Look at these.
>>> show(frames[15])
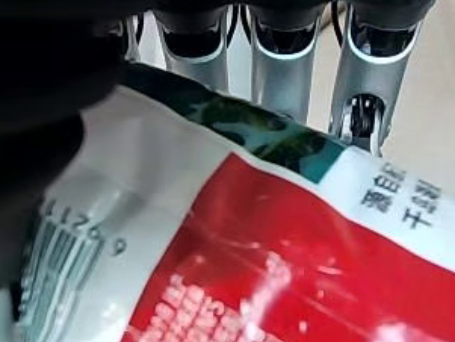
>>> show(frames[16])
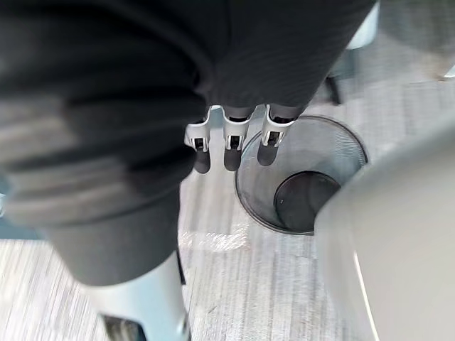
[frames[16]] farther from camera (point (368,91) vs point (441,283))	point (368,91)
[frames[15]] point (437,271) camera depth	73mm
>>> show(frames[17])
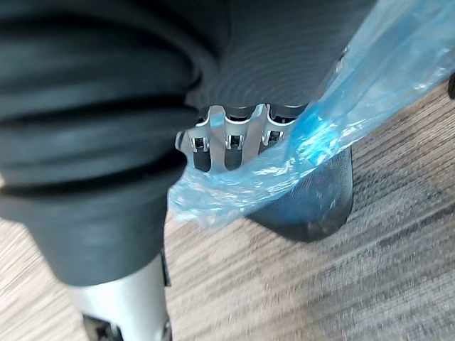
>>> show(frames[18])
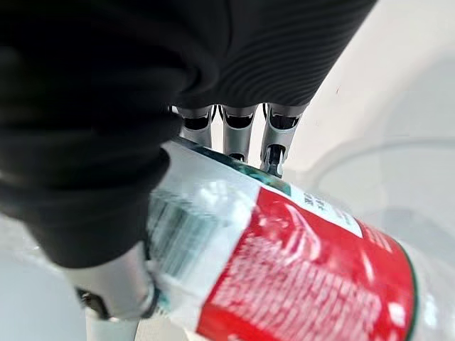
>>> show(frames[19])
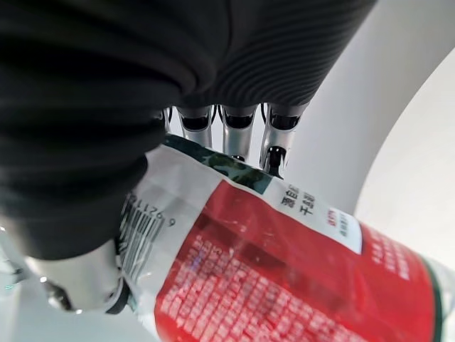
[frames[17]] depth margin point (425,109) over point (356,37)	228mm
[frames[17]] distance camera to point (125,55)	49mm
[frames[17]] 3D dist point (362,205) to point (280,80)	357mm
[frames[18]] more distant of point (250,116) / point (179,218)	point (250,116)
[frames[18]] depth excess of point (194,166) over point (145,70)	46mm
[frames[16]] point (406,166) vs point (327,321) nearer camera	point (406,166)
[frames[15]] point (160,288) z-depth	72mm
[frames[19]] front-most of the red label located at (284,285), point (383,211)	the red label located at (284,285)
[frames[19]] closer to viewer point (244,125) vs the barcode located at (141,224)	the barcode located at (141,224)
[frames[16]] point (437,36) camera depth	526mm
